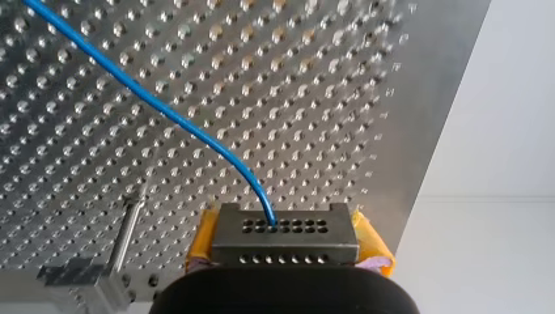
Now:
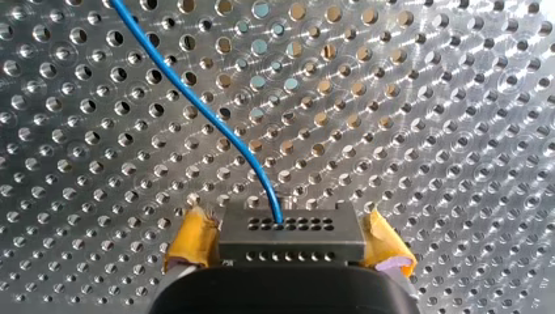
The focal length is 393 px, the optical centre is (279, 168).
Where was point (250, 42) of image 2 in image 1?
[73, 103]
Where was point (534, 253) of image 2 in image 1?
hidden
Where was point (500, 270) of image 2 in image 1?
hidden
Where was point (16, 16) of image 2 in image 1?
out of view
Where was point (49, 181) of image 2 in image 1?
out of view
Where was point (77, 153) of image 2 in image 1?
out of view
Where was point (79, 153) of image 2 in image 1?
out of view
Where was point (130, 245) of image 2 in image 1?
[29, 234]
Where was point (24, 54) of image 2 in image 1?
out of view
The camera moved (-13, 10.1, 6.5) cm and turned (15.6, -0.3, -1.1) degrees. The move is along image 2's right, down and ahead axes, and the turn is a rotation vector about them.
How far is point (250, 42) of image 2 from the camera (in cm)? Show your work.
In image 1: (73, 103)
Lens distortion: small
Without the rotation = (73, 103) rotated by (-15.6, 0.3, 1.1) degrees = (78, 207)
Parallax in x = 78 - 250 = -172 px
Pixels from centre = 78 - 279 = -201 px
Depth = (focal length * move right - pixels from centre * move ahead) / parallax = (393 * (-13) - (-201) * 6.5) / (-172) = (-5109 - (-1306.5)) / (-172) = -3802.5 / (-172) = 22.1 cm
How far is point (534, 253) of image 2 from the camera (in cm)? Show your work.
In image 1: hidden, so can't triangulate
Depth ~ 29.0 cm
